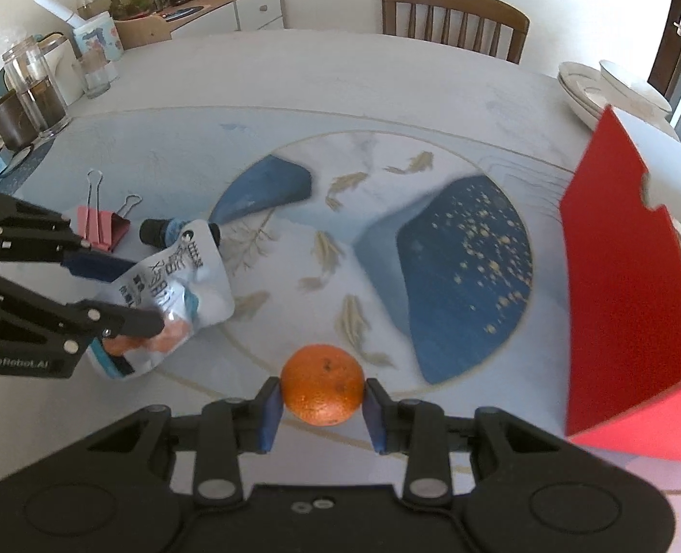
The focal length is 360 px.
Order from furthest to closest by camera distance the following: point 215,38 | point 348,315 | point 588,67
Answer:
point 215,38 → point 588,67 → point 348,315

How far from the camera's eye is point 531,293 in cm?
22.1

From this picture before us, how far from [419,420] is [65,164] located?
48.6 centimetres

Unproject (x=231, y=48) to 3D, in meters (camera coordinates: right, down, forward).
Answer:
(-0.178, -0.393, 0.502)

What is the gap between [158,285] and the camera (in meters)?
0.193

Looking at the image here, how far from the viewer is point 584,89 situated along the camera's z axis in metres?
0.348

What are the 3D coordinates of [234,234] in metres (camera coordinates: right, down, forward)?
(-0.077, -0.032, 0.255)

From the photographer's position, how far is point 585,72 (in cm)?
36.8

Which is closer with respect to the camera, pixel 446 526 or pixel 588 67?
pixel 446 526

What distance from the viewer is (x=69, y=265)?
6.90 inches

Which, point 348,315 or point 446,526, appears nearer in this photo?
point 446,526

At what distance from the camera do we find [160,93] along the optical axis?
418 millimetres

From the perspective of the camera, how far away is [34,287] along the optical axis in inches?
9.24

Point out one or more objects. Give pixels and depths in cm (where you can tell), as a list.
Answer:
- red box [631,300]: 14.0 cm
- mug [12,122]

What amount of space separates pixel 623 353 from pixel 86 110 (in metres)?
0.709

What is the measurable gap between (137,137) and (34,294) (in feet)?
1.000

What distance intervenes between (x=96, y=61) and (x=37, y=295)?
23.38 inches

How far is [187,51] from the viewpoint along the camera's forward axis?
0.524 metres
